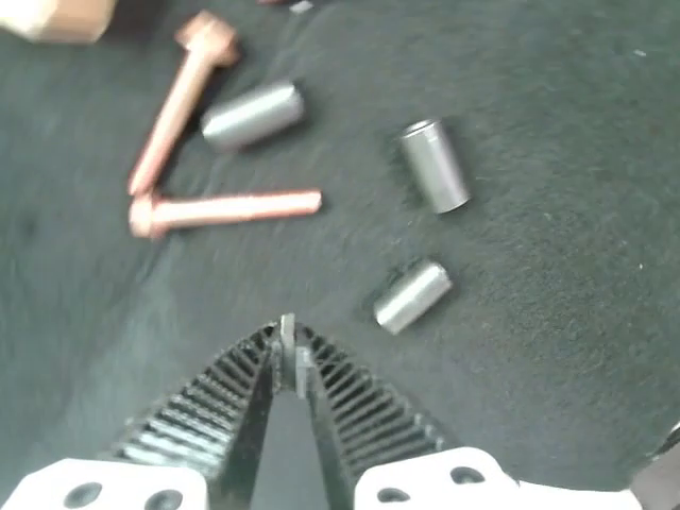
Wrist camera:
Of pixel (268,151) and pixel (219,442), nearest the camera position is pixel (219,442).
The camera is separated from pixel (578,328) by 9 inches.
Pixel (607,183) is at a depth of 7 inches.
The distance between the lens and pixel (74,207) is 8 inches.
